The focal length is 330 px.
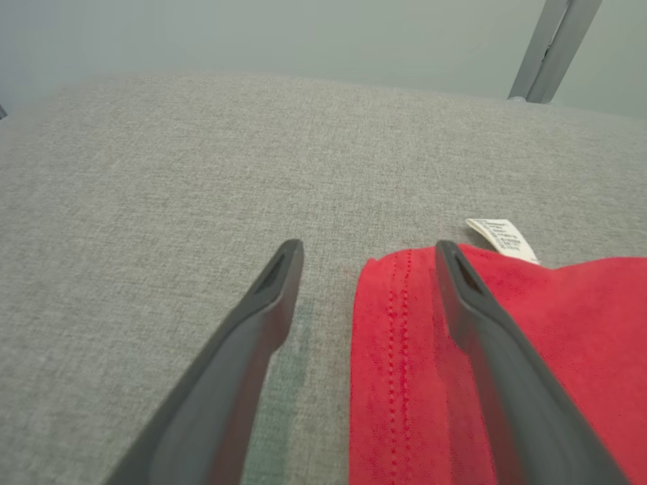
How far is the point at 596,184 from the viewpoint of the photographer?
170mm

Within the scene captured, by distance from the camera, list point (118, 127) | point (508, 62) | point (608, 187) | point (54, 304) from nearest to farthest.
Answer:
point (54, 304), point (608, 187), point (118, 127), point (508, 62)

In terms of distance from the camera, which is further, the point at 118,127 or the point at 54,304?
the point at 118,127

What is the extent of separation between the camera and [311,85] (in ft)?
0.84

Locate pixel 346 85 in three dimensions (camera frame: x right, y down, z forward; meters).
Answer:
(0.018, -0.126, 0.255)

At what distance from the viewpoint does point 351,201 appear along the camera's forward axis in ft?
0.54

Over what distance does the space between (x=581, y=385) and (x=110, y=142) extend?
0.869 feet

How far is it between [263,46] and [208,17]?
0.09 m

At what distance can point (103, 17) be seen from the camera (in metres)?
0.51

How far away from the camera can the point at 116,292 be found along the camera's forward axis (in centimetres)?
13.8

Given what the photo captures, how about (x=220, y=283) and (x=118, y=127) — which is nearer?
(x=220, y=283)

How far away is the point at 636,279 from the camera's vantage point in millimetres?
121

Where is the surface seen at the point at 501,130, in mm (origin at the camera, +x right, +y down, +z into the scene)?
(123, -78, 209)

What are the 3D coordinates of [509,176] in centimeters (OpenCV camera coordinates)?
(10.7, -3.8, 17.5)

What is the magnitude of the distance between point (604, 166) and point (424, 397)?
192 millimetres

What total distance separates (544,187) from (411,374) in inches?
5.35

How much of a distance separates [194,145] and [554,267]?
203mm

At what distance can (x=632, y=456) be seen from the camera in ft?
0.28

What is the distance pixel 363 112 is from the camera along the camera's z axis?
0.735 feet

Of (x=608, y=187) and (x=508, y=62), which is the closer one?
(x=608, y=187)

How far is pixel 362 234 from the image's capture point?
0.493 ft

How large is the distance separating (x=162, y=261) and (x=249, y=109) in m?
0.13

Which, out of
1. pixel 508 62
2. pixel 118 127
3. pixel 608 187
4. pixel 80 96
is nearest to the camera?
pixel 608 187
